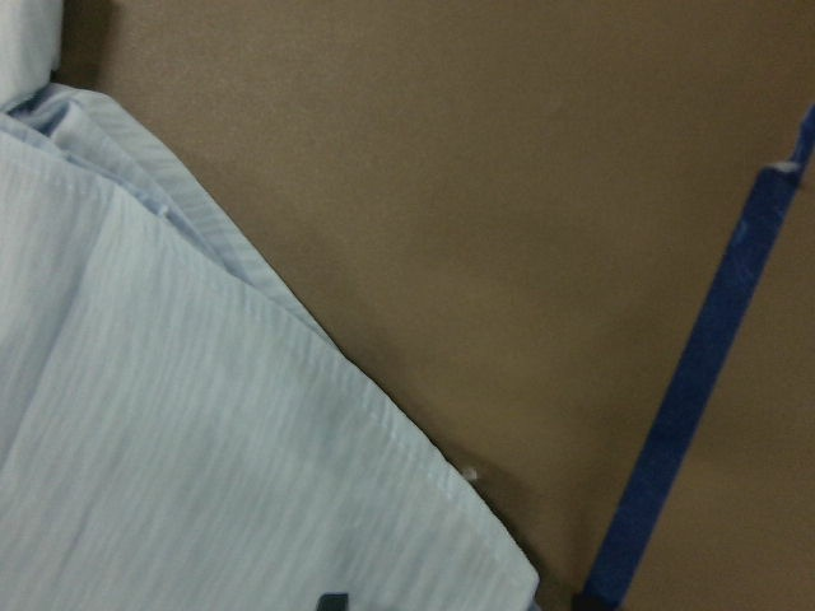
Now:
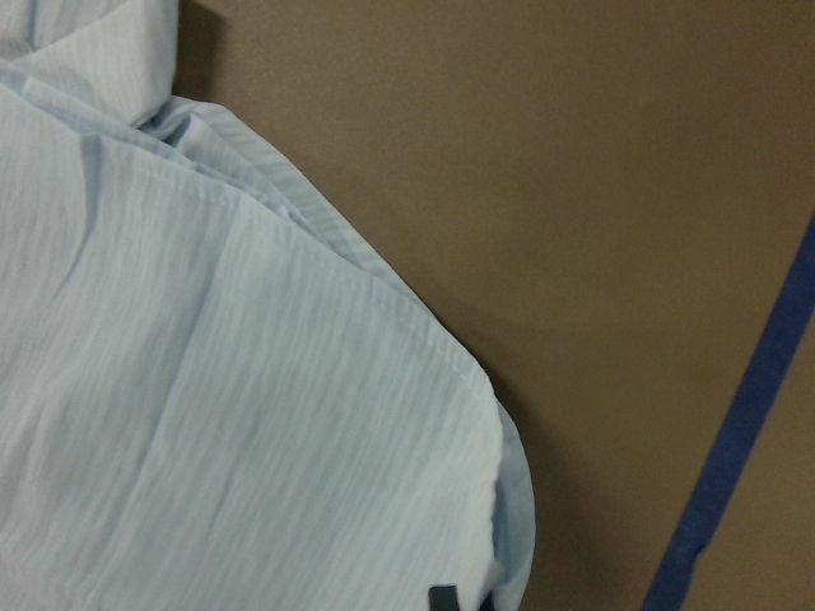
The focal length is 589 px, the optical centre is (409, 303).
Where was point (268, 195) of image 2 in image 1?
[149, 193]
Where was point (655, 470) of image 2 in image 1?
[561, 514]
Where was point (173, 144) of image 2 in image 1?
[48, 133]
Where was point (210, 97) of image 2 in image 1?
[96, 86]
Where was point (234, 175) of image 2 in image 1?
[113, 169]
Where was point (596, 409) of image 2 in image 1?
[498, 442]
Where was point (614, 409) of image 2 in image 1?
[518, 443]
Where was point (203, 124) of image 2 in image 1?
[81, 112]
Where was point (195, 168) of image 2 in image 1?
[65, 158]
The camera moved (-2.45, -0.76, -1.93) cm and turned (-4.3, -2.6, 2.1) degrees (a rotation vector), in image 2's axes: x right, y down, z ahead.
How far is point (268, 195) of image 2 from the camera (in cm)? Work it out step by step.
In image 1: (149, 193)
Lens distortion: small
Corrected for the turn = (149, 193) rotated by (4.3, 2.6, -2.1) degrees = (172, 158)
Disparity in x = 172 − 268 = -96 px
Pixels from centre = 172 − 409 = -237 px
Depth = (focal length × move right − pixels from centre × move ahead) ÷ disparity = (589 × (-2.45) − (-237) × (-1.93)) ÷ (-96) = (-1443.05 − 457.41) ÷ (-96) = -1900.46 ÷ (-96) = 19.8 cm
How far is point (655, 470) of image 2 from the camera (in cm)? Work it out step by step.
In image 1: (561, 514)
Lens distortion: small
Corrected for the turn = (561, 514) rotated by (4.3, 2.6, -2.1) degrees = (593, 462)
Disparity in x = 593 − 655 = -62 px
Pixels from centre = 593 − 409 = 184 px
Depth = (focal length × move right − pixels from centre × move ahead) ÷ disparity = (589 × (-2.45) − 184 × (-1.93)) ÷ (-62) = (-1443.05 − (-355.12)) ÷ (-62) = -1087.93 ÷ (-62) = 17.5 cm
